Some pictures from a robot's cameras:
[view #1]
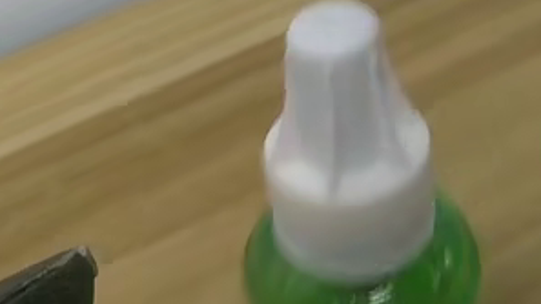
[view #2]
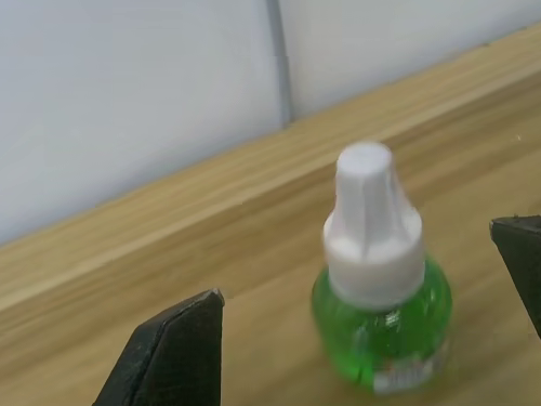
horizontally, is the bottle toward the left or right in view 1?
right
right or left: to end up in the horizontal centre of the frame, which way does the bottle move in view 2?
left
